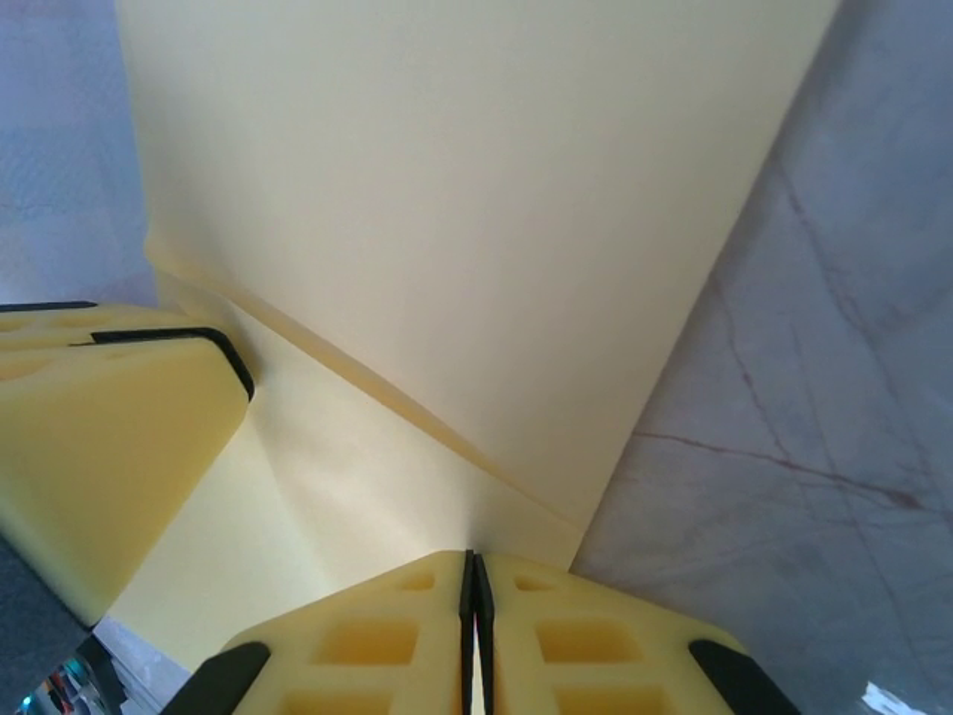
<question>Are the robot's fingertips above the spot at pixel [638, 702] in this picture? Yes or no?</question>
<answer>Yes</answer>
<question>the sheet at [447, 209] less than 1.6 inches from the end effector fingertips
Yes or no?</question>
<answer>No</answer>
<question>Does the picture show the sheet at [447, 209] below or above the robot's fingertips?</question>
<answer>Above</answer>
